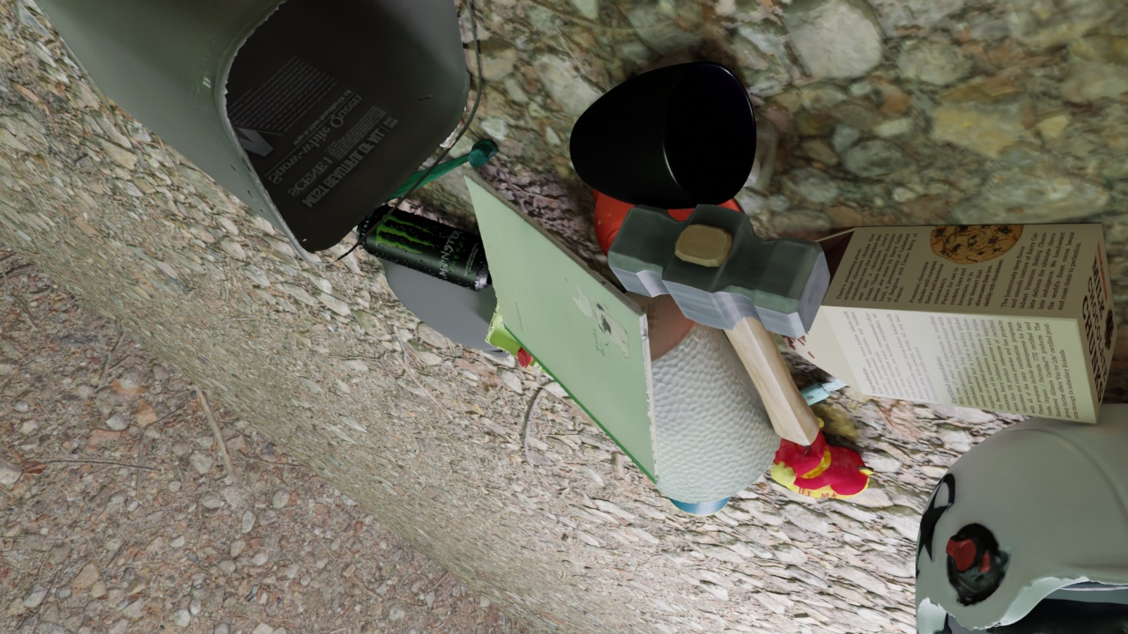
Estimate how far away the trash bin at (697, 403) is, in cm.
71.0
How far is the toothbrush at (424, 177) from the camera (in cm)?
72.8
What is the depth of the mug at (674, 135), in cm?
51.5
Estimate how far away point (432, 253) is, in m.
0.766
